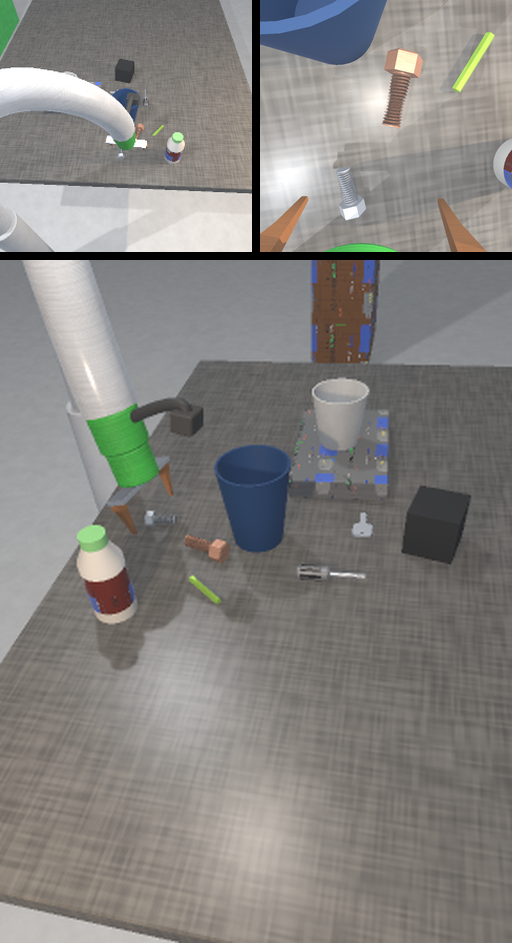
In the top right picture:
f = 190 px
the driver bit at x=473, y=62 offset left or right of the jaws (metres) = right by 0.083
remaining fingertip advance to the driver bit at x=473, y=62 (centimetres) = 5.8
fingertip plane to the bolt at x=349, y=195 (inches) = 0.6
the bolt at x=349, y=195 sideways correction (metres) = left by 0.022
